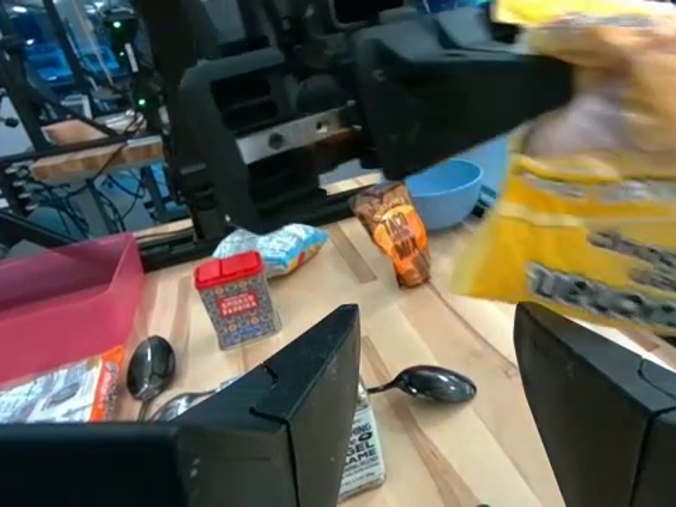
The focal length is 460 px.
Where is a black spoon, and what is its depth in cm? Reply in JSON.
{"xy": [149, 371], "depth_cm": 42.2}
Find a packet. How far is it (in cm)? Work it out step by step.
Location: (382, 206)
Edges: (373, 188), (427, 278)
Size in the image = √((427 - 373)² + (278 - 188)²) = 105 px
Real size ≈ 12.1 cm
Distance from the camera = focal length × real size / size in the image = 460 × 12.1 / 105 = 53.0 cm
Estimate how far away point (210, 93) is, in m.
0.154
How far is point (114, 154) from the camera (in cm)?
148.8
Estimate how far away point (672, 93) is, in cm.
13.1
